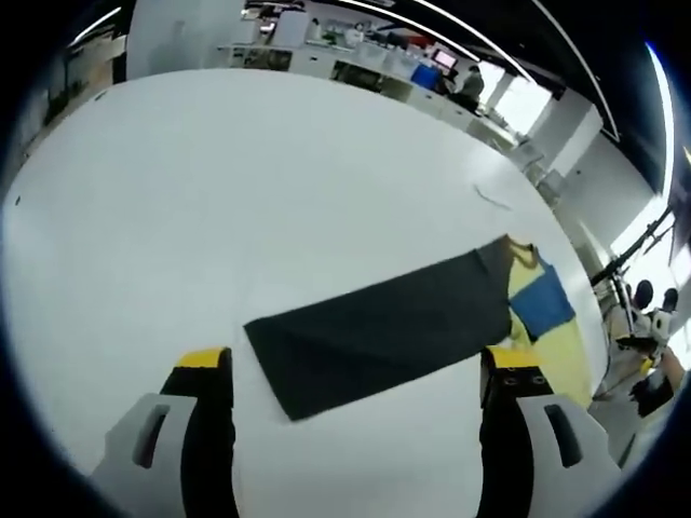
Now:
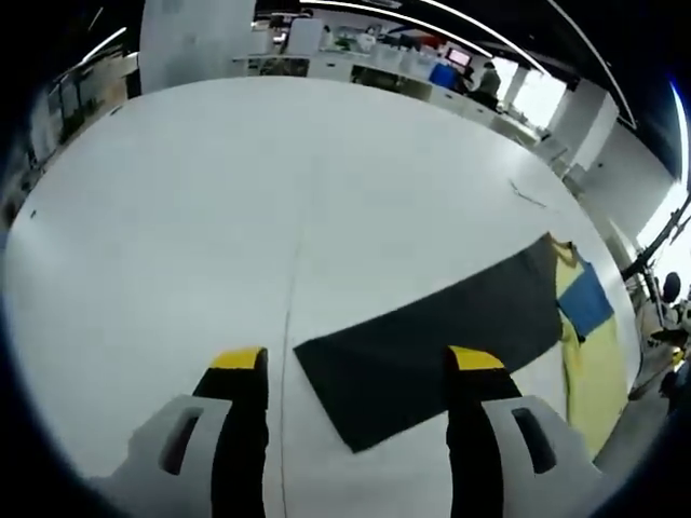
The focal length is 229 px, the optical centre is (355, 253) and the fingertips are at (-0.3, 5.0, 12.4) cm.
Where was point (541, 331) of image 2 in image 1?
[487, 327]
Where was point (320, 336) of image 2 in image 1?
[269, 315]
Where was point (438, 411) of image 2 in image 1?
[374, 392]
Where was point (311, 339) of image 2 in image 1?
[260, 318]
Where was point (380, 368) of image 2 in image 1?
[320, 347]
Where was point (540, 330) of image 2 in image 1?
[486, 326]
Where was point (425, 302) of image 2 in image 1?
[369, 291]
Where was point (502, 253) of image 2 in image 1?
[455, 250]
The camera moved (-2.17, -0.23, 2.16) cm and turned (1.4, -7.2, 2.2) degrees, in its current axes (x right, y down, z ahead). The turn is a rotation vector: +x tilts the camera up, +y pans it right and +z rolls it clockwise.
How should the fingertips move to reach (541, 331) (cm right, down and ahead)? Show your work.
Same point in image 1: (487, 327)
Lens distortion: too large to triangulate
Depth ≈ 19.4 cm
Right of the camera ≈ 22.3 cm
Down from the camera ≈ 9.4 cm
Offset = (right, down, depth) - fingertips = (22.3, 9.4, 19.4) - (-0.3, 5.0, 12.4) = (22.6, 4.4, 7.0) cm
If I closed now, would that point be between the fingertips? no
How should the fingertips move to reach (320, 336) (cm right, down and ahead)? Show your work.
Same point in image 1: (269, 315)
Lens distortion: too large to triangulate
Depth ≈ 15.6 cm
Right of the camera ≈ -2.5 cm
Down from the camera ≈ 5.9 cm
Offset = (right, down, depth) - fingertips = (-2.5, 5.9, 15.6) - (-0.3, 5.0, 12.4) = (-2.2, 0.9, 3.2) cm
If I closed now, would that point be between the fingertips? no
